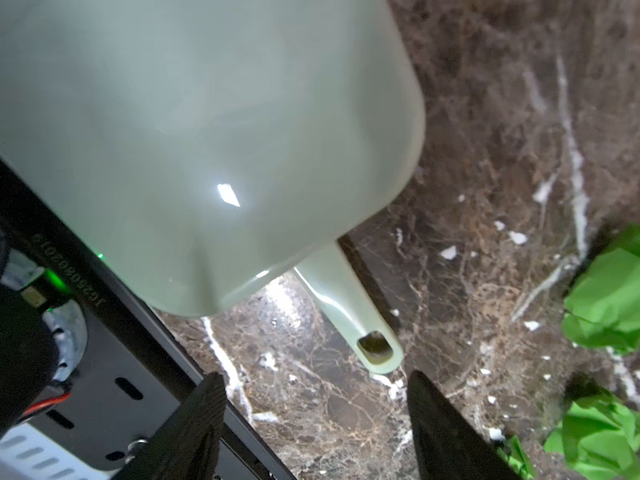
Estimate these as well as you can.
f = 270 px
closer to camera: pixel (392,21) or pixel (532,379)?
pixel (392,21)

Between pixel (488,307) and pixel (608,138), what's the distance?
roughly 8.0 cm

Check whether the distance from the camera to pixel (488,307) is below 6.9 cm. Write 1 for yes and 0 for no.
0

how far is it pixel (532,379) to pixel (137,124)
roughly 23.2 cm

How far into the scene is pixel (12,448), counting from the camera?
roughly 14.3 cm

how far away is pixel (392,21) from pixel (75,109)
roughly 10.5 cm

